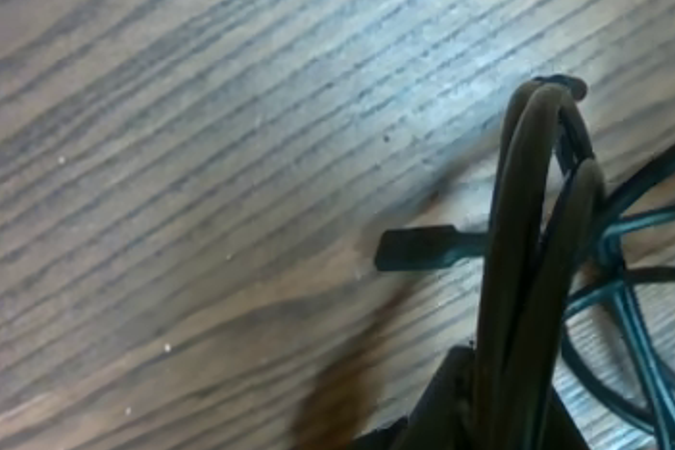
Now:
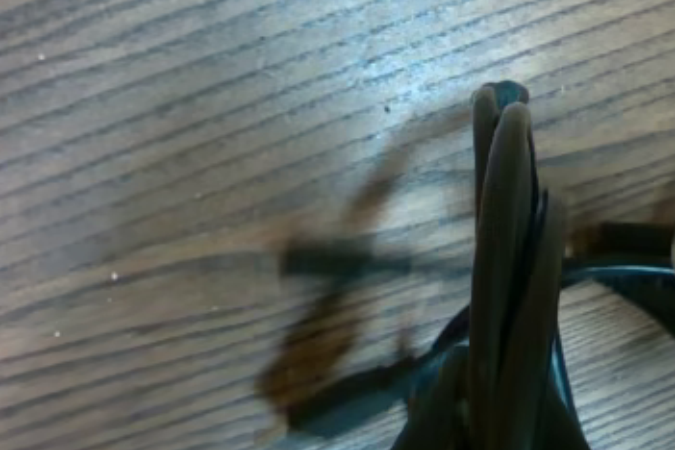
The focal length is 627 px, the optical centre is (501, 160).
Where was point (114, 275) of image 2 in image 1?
[167, 347]
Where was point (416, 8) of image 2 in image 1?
[393, 35]
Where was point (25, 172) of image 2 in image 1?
[70, 268]
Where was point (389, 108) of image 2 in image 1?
[388, 137]
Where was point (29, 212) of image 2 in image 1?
[81, 304]
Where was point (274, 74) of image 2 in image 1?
[273, 128]
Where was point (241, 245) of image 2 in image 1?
[276, 296]
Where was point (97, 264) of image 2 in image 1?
[150, 339]
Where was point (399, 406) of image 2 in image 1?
hidden
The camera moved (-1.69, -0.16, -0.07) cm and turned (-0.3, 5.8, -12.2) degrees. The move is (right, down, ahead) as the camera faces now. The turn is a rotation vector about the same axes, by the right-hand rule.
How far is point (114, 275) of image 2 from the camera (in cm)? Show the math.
In image 1: (167, 347)
Lens distortion: small
Corrected for the turn = (167, 347) rotated by (0.3, -5.8, 12.2) degrees = (47, 269)
Shift in x = 47 − 114 = -67 px
Pixels from centre = 47 − 501 = -454 px
Depth = (focal length × move right − pixels from centre × move ahead) / shift = (627 × (-1.69) − (-454) × (-0.07)) / (-67) = (-1059.63 − 31.78) / (-67) = -1091.41 / (-67) = 16.3 cm
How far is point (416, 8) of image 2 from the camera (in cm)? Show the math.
In image 1: (393, 35)
Lens distortion: small
Corrected for the turn = (393, 35) rotated by (0.3, -5.8, 12.2) degrees = (357, 2)
Shift in x = 357 − 416 = -59 px
Pixels from centre = 357 − 501 = -144 px
Depth = (focal length × move right − pixels from centre × move ahead) / shift = (627 × (-1.69) − (-144) × (-0.07)) / (-59) = (-1059.63 − 10.08) / (-59) = -1069.71 / (-59) = 18.1 cm
